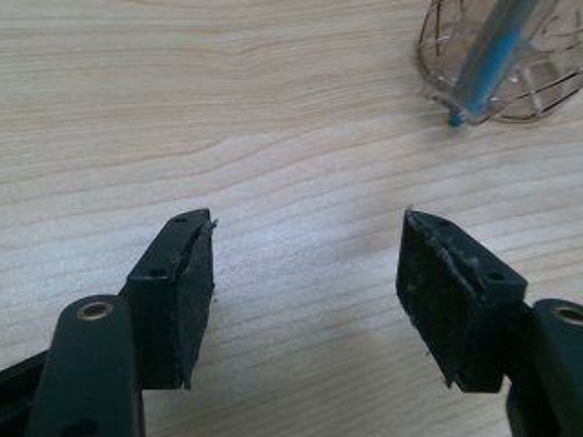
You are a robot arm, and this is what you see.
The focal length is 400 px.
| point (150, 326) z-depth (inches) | 3 |
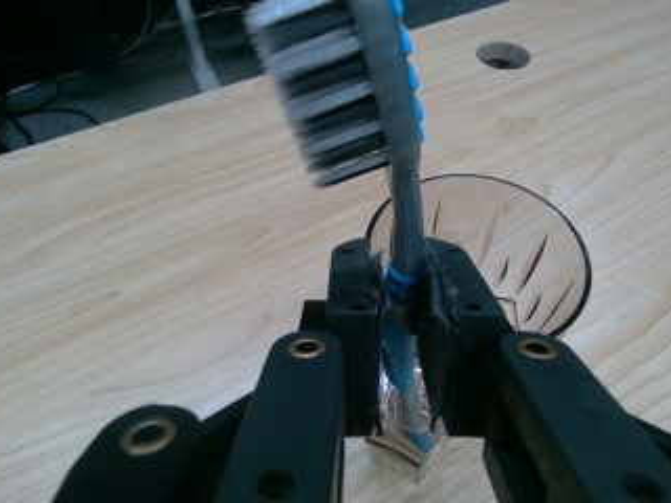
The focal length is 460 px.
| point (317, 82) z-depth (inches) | 3 |
